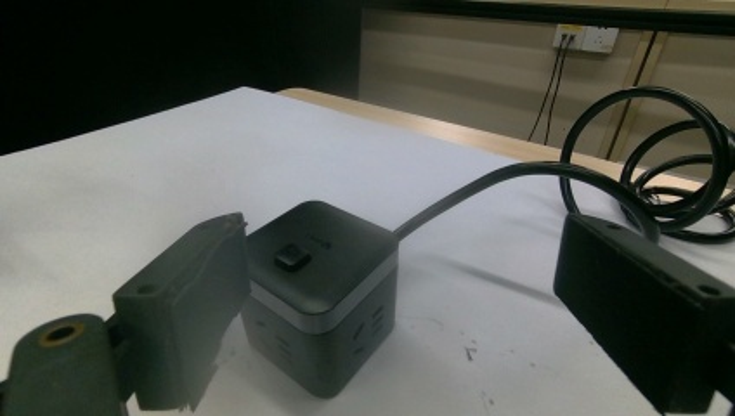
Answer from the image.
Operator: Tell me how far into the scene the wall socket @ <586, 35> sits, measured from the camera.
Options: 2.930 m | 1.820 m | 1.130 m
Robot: 1.130 m
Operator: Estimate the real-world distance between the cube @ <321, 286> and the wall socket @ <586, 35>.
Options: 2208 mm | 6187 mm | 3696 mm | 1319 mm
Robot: 1319 mm
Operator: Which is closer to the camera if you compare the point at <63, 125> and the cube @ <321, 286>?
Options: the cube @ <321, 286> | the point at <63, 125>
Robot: the cube @ <321, 286>
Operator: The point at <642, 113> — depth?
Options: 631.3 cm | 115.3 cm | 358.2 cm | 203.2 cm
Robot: 115.3 cm
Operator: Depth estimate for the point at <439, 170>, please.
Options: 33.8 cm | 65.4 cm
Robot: 33.8 cm
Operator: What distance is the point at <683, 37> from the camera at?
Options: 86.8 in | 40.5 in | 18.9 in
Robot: 40.5 in
